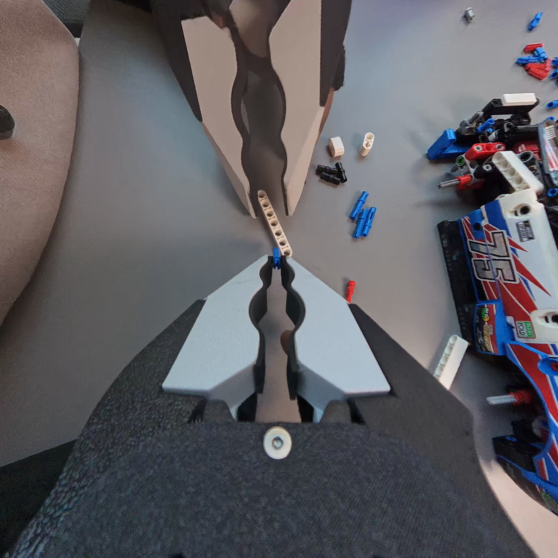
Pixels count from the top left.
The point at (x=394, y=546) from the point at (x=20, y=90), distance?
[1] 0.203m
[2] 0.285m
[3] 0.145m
2
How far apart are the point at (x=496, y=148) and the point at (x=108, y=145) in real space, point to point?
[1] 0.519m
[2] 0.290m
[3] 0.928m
2
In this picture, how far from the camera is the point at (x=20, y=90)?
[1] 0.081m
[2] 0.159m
2
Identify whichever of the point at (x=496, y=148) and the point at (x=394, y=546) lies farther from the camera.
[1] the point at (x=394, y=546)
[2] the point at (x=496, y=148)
2
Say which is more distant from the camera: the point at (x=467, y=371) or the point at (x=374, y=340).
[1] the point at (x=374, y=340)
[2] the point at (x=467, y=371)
2
